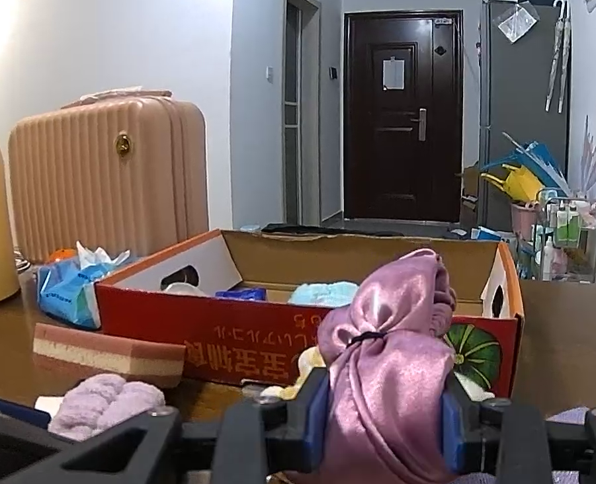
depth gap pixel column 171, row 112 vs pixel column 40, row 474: 551 mm
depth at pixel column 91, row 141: 604 mm
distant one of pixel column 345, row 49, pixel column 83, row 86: pixel column 345, row 49
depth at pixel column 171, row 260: 484 mm
